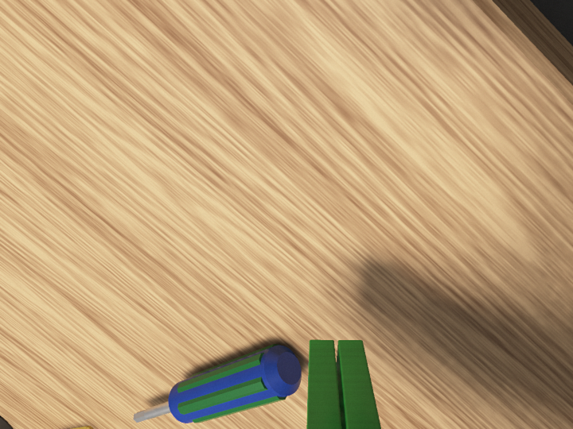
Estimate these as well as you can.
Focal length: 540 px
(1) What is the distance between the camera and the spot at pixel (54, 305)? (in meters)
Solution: 0.231 m.
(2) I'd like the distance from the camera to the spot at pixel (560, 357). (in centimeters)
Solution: 14.6 cm.
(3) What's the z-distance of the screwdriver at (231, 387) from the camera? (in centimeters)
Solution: 18.6 cm.
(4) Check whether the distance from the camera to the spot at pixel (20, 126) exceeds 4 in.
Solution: Yep.
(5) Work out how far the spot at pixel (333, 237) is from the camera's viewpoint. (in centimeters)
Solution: 15.1 cm.
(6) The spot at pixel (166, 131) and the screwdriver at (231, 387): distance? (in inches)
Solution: 3.6 in.
